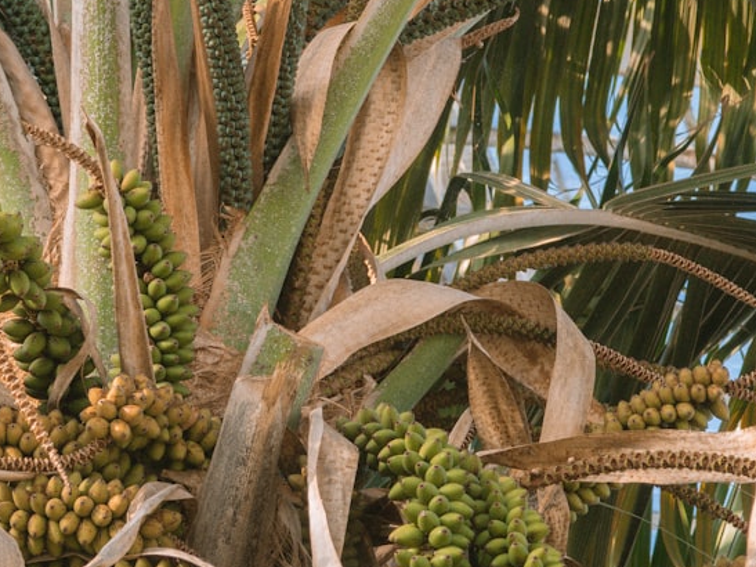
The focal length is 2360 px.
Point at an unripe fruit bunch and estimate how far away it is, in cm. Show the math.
Pixel: (155, 274)
Opposite edges: (116, 161), (185, 393)
Apparent size = sqrt((185 - 116)**2 + (393 - 161)**2) = 242 px
Actual size ~ 21.0 cm
Depth = focal length * actual size / apparent size = 2360 * 21.0 / 242 = 204.8 cm
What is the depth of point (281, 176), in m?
2.240
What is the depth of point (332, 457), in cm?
197.0
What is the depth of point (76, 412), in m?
2.028
